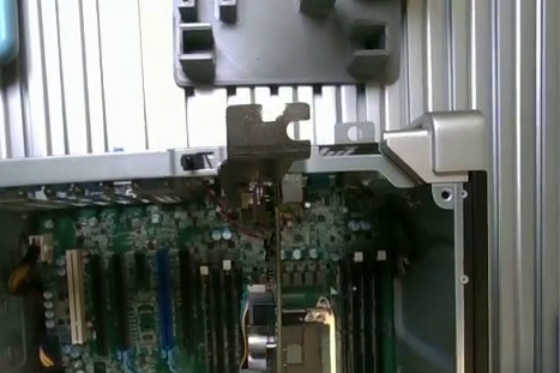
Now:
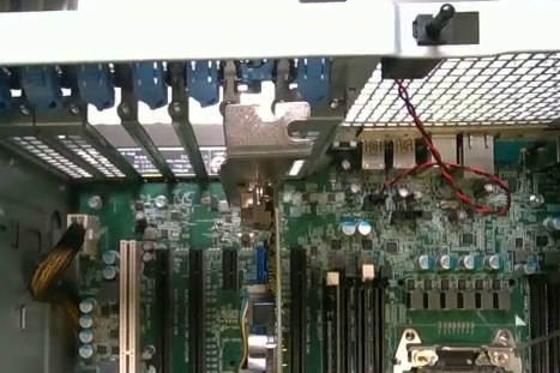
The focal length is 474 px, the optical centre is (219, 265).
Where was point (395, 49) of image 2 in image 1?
[171, 173]
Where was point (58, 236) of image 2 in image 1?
[24, 251]
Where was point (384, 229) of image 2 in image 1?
[242, 234]
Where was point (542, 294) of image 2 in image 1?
[346, 273]
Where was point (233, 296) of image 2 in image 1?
[145, 283]
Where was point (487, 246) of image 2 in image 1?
[311, 242]
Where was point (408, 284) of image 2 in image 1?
[259, 270]
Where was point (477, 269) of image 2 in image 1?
[305, 258]
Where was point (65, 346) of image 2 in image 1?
[35, 320]
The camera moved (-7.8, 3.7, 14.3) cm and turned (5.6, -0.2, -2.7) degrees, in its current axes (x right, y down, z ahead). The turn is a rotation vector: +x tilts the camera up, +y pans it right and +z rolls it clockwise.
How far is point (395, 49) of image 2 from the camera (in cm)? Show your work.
Same point in image 1: (171, 173)
Lens distortion: small
Without the rotation = (171, 173) rotated by (-5.6, 0.2, 2.7) degrees = (177, 218)
Parallax in x = 177 - 395 = -218 px
Pixels from centre = 177 - 219 = -42 px
Depth = (focal length · move right - pixels from centre · move ahead) / parallax = (474 · (-7.8) - (-42) · 14.3) / (-218) = (-3697.2 - (-600.6)) / (-218) = -3096.6 / (-218) = 14.2 cm
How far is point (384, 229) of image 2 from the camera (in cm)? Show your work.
Same point in image 1: (242, 234)
Lens distortion: small
Without the rotation = (242, 234) rotated by (-5.6, 0.2, 2.7) degrees = (244, 282)
Parallax in x = 244 - 384 = -140 px
Pixels from centre = 244 - 219 = 25 px
Depth = (focal length · move right - pixels from centre · move ahead) / parallax = (474 · (-7.8) - 25 · 14.3) / (-140) = (-3697.2 - 357.5) / (-140) = -4054.7 / (-140) = 29.0 cm
